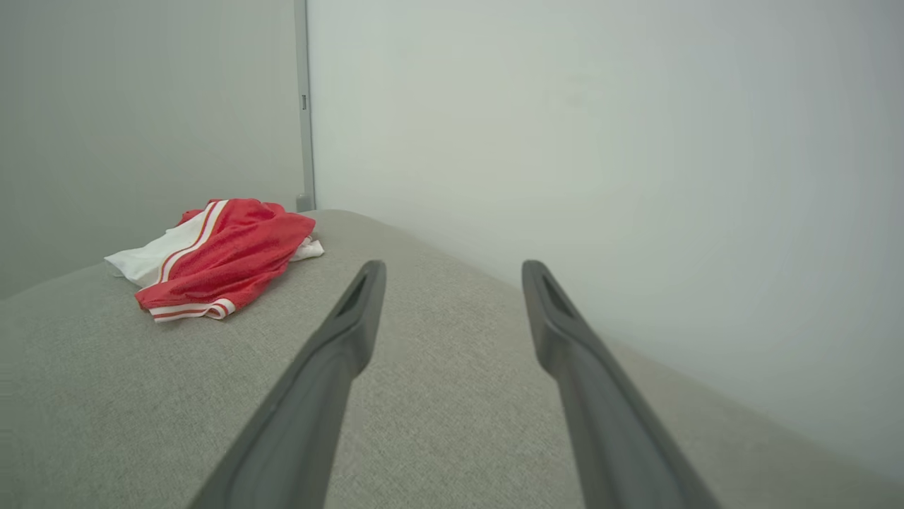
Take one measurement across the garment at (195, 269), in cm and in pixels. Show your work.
True span ≈ 19.3 cm
Edge pixels: (138, 302), (296, 213)
Span in pixels = √((296 − 138)² + (302 − 213)²) = 181 px
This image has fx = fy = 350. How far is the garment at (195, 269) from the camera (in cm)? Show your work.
Distance from the camera = focal length × true span / span in pixels = 350 × 19.3 / 181 = 37.3 cm
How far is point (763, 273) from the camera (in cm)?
43.0
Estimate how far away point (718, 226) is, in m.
0.448
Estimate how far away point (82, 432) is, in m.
0.237
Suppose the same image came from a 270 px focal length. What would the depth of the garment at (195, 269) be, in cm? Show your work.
Distance from the camera = focal length × true span / span in pixels = 270 × 19.3 / 181 = 28.8 cm
